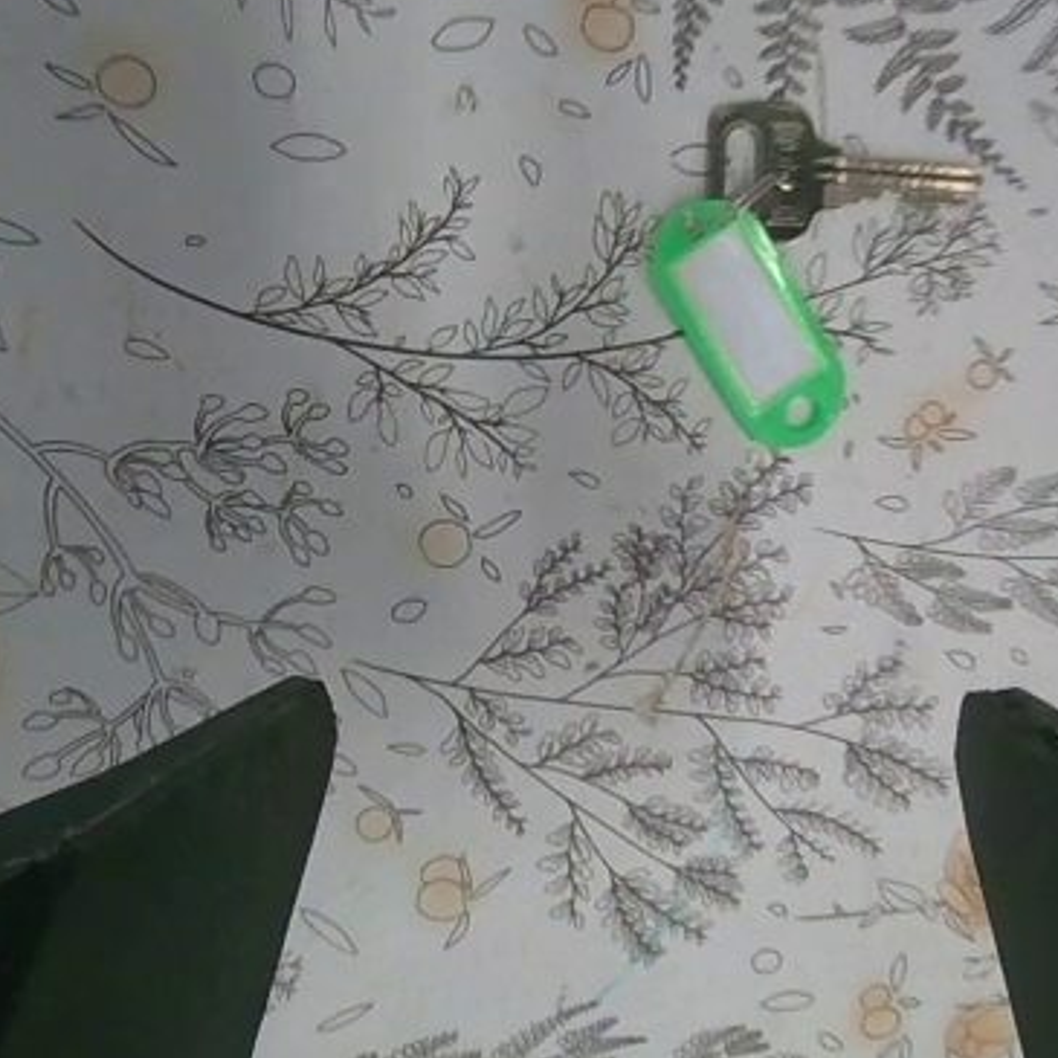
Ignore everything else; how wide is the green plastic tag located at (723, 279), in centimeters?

2.3 cm

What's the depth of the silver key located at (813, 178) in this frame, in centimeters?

20.3 cm

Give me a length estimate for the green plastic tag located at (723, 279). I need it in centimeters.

4.8 cm

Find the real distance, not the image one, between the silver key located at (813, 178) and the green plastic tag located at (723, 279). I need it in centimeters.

2.5 cm

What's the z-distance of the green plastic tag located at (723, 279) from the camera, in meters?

0.201 m

